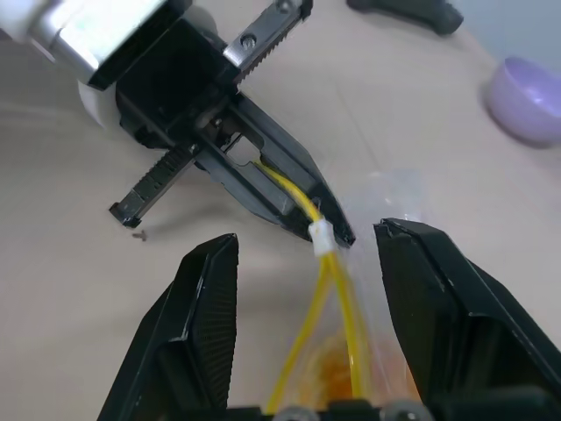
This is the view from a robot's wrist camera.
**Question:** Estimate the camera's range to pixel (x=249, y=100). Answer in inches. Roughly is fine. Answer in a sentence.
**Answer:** The distance from the camera to pixel (x=249, y=100) is 6 in.

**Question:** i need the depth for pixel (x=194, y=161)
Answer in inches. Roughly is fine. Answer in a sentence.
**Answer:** The camera sees pixel (x=194, y=161) at a depth of 6 in.

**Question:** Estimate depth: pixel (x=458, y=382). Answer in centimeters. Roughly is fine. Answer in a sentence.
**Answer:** In this image, the depth of pixel (x=458, y=382) is roughly 7 cm.

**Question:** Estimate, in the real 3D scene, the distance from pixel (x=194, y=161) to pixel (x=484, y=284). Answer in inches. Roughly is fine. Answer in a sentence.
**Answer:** The actual distance between pixel (x=194, y=161) and pixel (x=484, y=284) is close to 5 in.

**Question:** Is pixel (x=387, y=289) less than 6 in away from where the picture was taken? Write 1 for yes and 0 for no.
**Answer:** 1

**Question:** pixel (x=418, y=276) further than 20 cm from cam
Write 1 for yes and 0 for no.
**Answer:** 0

